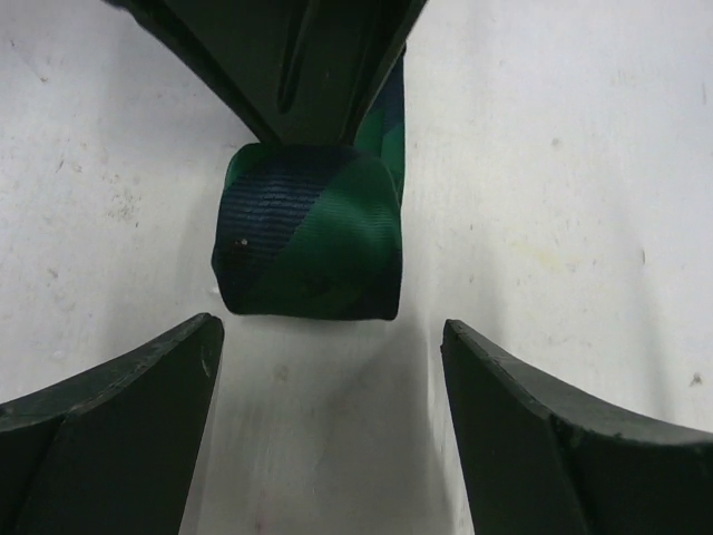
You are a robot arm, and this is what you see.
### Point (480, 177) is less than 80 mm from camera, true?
no

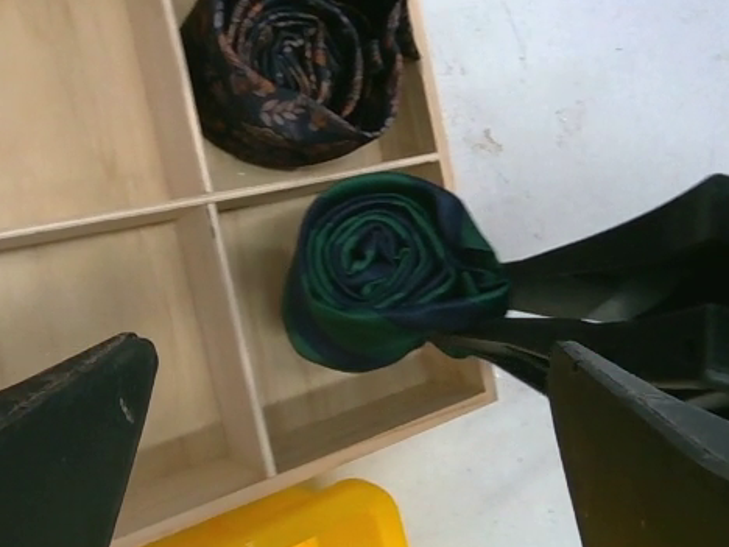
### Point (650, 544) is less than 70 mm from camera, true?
no

